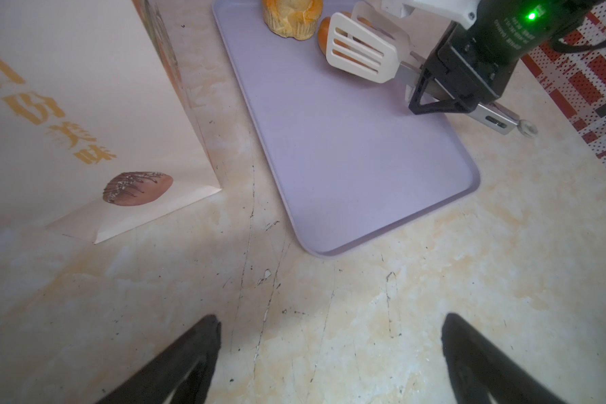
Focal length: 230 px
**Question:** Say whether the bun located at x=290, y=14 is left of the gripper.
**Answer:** Yes

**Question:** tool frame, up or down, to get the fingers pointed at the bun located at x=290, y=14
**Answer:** Up

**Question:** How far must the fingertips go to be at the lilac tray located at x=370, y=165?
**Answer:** 21.9 centimeters

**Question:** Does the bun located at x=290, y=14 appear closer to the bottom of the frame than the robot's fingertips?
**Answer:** No

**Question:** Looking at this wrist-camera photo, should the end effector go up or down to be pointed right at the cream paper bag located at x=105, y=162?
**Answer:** Up

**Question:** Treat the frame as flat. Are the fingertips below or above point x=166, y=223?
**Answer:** Below

